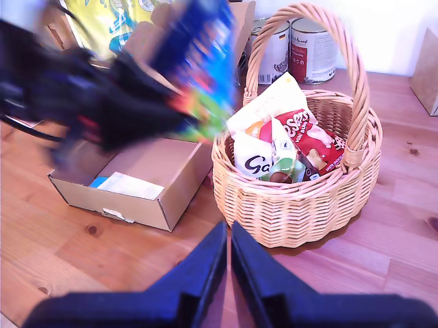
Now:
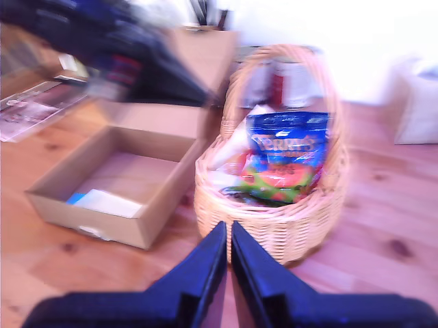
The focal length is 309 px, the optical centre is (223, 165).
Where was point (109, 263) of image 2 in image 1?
[133, 245]
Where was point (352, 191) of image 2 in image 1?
[384, 167]
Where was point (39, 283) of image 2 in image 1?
[66, 265]
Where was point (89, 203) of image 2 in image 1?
[112, 186]
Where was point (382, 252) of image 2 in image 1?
[420, 231]
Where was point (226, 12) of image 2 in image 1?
out of view
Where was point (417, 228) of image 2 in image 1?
out of view
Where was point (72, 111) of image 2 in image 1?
hidden
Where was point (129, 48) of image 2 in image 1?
moved
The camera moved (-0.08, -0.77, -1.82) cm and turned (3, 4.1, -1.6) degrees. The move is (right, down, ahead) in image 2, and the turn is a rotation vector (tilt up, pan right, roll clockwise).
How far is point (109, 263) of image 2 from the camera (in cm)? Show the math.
In image 1: (133, 245)
Lens distortion: small
Corrected for the turn = (133, 245) rotated by (-3, -4.1, 1.6) degrees = (104, 262)
Parallax in x = 104 - 109 = -5 px, too small to triangulate
Depth: about 44.0 cm
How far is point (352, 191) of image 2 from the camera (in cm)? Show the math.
In image 1: (384, 167)
Lens distortion: small
Corrected for the turn = (384, 167) rotated by (-3, -4.1, 1.6) degrees = (357, 187)
Parallax in x = 357 - 352 = 5 px, too small to triangulate
Depth: about 52.1 cm
